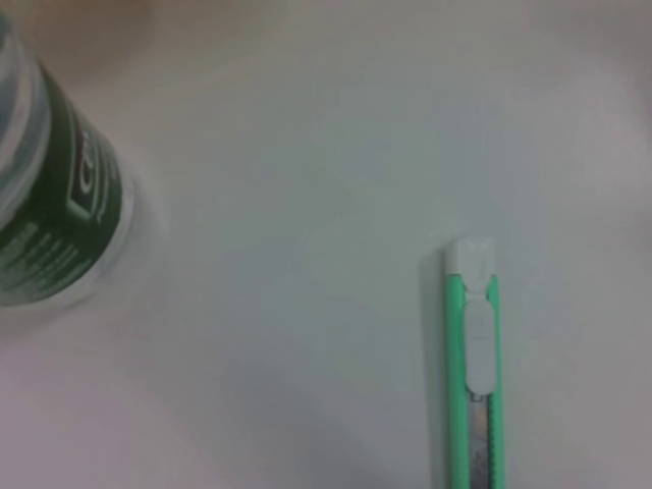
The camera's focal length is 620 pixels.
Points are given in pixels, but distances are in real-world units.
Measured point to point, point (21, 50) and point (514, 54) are 0.162 metres apart.
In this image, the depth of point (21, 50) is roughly 0.117 metres.
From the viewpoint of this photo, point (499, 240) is 0.205 metres away.
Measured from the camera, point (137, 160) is 0.205 metres away.
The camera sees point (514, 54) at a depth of 0.217 metres.
